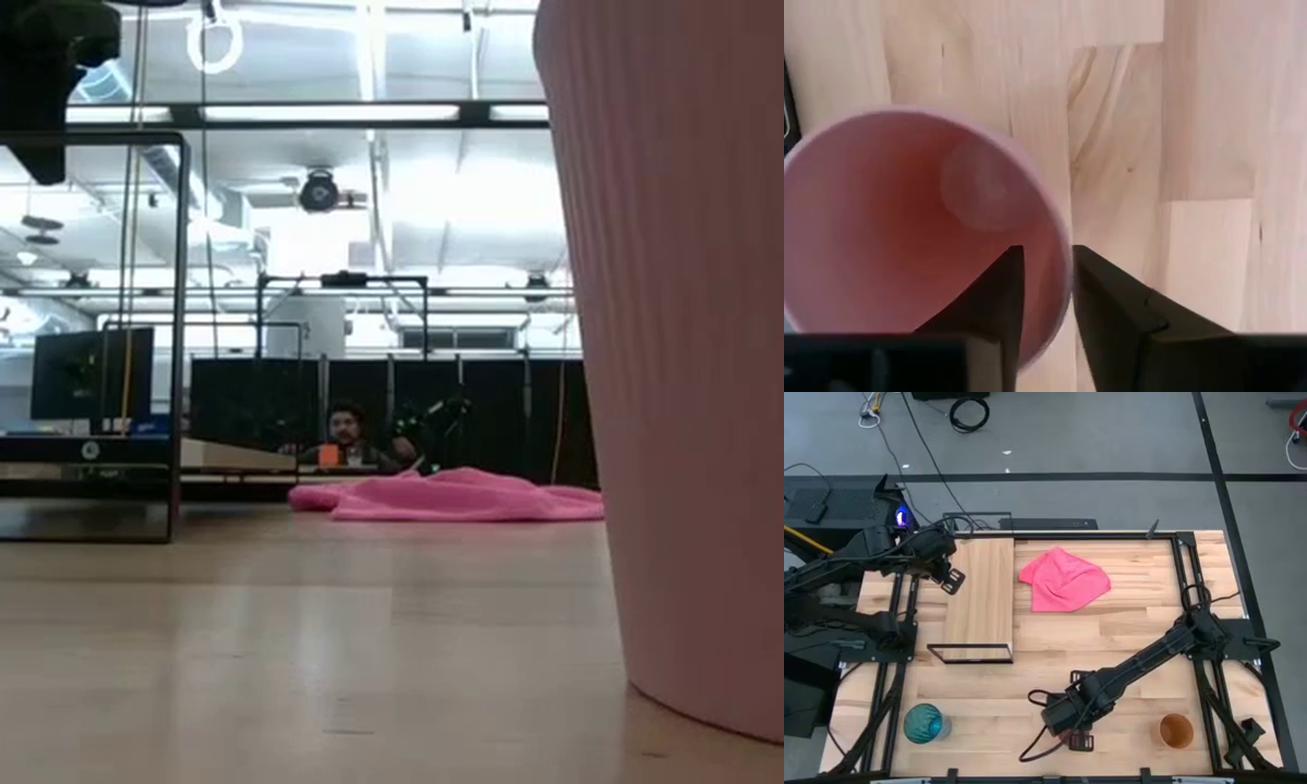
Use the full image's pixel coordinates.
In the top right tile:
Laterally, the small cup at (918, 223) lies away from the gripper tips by 5.6 centimeters to the left.
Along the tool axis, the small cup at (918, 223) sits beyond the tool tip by 5.0 centimeters.
